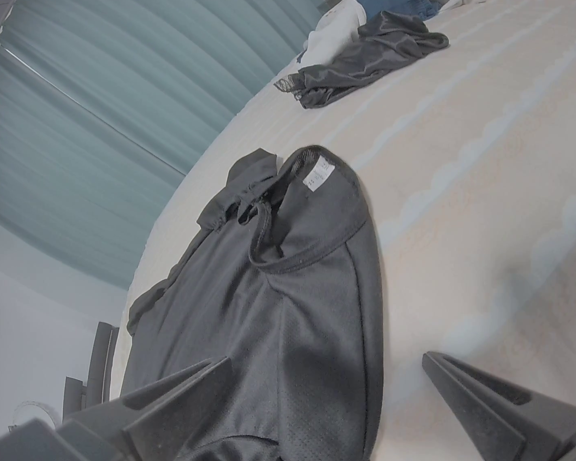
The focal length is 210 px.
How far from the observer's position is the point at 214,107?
4.484 ft

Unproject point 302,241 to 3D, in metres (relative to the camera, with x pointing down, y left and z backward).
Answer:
(0.009, -0.012, -0.167)

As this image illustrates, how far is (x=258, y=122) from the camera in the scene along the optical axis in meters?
0.56

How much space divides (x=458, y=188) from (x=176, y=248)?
558mm

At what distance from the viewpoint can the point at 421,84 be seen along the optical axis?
0.17 meters

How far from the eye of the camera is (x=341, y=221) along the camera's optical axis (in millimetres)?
148

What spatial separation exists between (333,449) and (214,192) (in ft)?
1.61

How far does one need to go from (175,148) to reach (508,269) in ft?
5.94

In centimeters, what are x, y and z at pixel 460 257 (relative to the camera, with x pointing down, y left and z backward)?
(1.2, -8.6, -8.3)

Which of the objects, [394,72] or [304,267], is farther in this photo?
[394,72]

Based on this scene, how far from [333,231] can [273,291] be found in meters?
0.06

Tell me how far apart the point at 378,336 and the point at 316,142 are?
0.746ft

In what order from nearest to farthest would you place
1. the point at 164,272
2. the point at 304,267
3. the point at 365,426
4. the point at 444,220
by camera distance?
the point at 365,426 < the point at 444,220 < the point at 304,267 < the point at 164,272

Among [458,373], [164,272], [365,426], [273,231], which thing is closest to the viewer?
[458,373]

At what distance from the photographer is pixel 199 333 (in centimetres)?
21.2

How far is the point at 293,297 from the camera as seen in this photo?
0.14 metres

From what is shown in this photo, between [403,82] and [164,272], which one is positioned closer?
[403,82]

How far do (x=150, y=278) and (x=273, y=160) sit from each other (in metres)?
0.61

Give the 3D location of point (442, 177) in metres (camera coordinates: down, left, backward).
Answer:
(-0.037, -0.097, -0.111)

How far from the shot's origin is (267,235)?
185mm

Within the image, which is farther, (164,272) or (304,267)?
(164,272)

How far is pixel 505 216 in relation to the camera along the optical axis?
0.240 ft

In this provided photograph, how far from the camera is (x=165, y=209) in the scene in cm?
122.5
